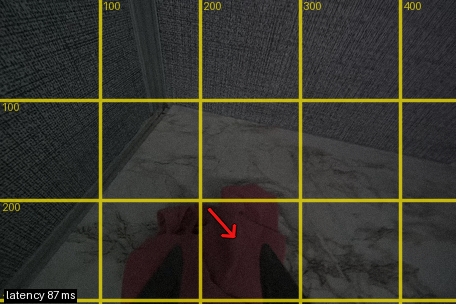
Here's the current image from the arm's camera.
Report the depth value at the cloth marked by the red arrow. About 18.4 centimeters
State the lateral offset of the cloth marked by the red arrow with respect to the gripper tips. 1.6 centimeters right
